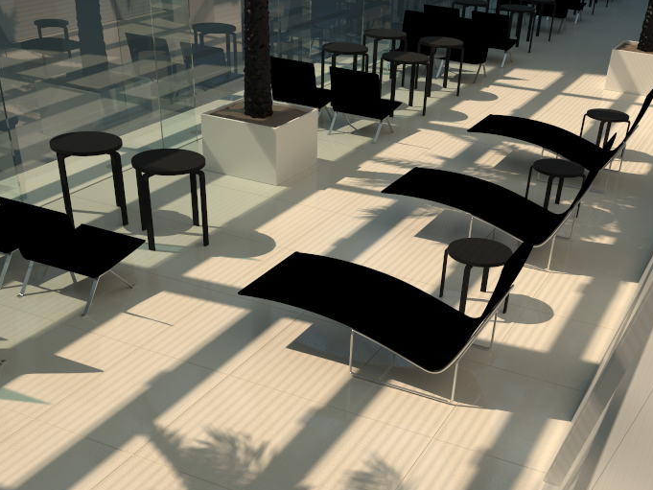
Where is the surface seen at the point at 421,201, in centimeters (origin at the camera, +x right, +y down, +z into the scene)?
(108, -47, 979)

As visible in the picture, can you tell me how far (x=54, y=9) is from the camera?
355 inches

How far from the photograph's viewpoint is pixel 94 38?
31.5 feet

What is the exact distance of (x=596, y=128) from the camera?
1289 cm

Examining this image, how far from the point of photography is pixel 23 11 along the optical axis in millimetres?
8677

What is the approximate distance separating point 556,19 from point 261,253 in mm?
15567

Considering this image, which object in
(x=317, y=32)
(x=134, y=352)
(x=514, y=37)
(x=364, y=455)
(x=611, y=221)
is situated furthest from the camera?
(x=514, y=37)

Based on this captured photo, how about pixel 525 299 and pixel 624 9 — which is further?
pixel 624 9

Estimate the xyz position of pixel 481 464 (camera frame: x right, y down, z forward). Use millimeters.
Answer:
(1019, 1415, 5303)

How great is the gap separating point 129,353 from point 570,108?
31.5 feet

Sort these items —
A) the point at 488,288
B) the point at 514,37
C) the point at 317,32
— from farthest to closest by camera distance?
1. the point at 514,37
2. the point at 317,32
3. the point at 488,288

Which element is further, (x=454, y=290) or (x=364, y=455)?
(x=454, y=290)

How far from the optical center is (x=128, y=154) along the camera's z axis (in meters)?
10.4

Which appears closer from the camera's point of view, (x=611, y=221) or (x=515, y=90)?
(x=611, y=221)

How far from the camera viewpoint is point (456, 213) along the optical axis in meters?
9.50

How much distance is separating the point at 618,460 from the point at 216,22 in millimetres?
10721

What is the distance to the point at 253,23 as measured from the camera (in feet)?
32.8

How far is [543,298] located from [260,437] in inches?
130

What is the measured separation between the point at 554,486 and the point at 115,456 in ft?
9.29

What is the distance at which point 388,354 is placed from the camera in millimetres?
6603

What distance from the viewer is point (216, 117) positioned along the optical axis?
1016 cm

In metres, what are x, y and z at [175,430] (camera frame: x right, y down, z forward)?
(-1.02, 1.23, 5.58)

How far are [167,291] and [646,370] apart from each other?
238 inches
